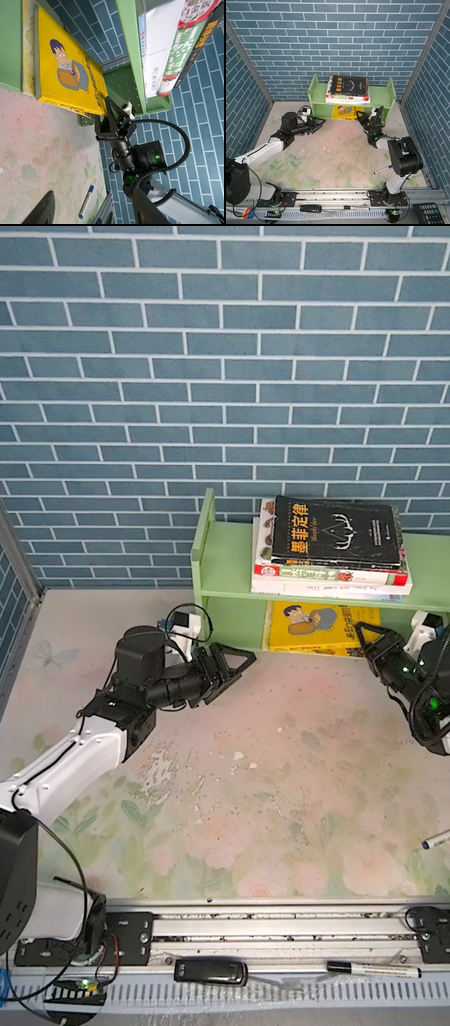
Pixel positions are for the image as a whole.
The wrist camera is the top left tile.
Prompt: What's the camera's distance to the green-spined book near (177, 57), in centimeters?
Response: 18.3 centimeters

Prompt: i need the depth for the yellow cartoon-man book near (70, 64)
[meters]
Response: 0.235 meters

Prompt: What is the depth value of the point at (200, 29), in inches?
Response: 5.7 inches

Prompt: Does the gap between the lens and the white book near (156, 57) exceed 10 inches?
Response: no

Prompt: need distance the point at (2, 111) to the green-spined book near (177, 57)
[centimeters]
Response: 32.5 centimeters

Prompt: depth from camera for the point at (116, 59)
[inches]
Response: 31.1 inches

